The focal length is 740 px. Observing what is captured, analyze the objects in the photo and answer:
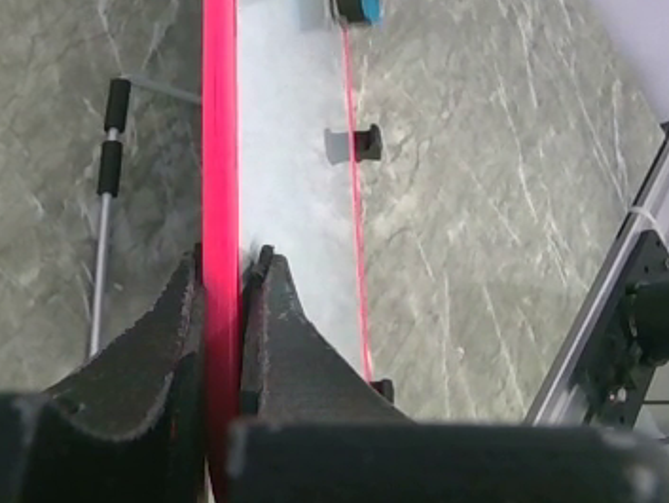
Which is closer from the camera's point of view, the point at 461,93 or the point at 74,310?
the point at 74,310

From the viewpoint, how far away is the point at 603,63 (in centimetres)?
73.3

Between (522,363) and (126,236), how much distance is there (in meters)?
0.312

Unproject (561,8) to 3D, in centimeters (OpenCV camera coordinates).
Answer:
(21.5, -23.0, 70.2)

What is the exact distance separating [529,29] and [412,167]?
234 mm

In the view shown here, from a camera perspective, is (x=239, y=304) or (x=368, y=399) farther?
(x=239, y=304)

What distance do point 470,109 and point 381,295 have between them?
18.6cm

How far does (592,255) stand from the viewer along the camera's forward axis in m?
0.641

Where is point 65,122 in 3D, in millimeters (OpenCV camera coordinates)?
(-129, -62, 344)

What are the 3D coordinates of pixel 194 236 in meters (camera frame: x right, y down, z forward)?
(-0.073, -0.008, 0.382)

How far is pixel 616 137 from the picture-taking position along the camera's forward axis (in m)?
0.716

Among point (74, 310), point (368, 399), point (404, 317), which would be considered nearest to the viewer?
point (368, 399)

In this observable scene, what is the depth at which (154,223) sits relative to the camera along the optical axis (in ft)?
1.205

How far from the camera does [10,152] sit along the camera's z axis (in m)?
0.323

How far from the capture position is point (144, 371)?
87mm

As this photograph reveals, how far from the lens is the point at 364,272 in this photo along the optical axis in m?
0.458

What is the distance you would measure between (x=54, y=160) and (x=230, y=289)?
0.254m

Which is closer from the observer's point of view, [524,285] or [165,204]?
[165,204]

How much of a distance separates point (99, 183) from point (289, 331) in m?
0.273

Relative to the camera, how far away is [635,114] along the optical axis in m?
0.756

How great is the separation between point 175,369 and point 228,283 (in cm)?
2.9

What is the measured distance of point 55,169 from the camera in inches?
13.26

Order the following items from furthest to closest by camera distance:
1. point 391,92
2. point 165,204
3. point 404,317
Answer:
point 391,92, point 404,317, point 165,204
